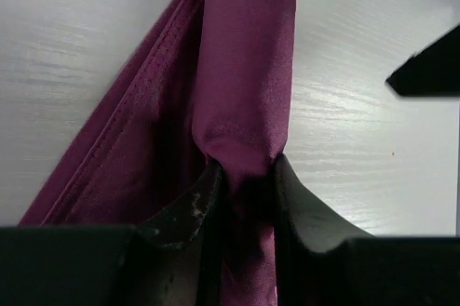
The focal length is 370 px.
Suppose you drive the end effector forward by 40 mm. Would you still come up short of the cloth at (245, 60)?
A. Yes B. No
B

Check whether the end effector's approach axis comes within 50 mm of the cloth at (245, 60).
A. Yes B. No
A

